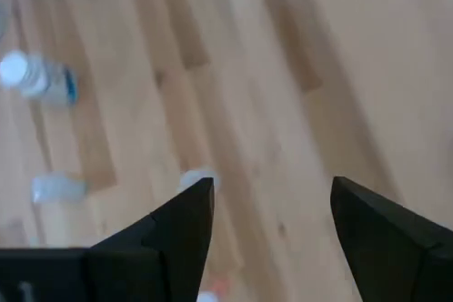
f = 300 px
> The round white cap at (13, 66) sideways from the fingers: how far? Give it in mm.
Left: 283mm.
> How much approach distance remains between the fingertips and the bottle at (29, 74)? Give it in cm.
~25.3cm.
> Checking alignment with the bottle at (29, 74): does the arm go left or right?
Left.
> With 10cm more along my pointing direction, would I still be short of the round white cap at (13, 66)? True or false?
True.
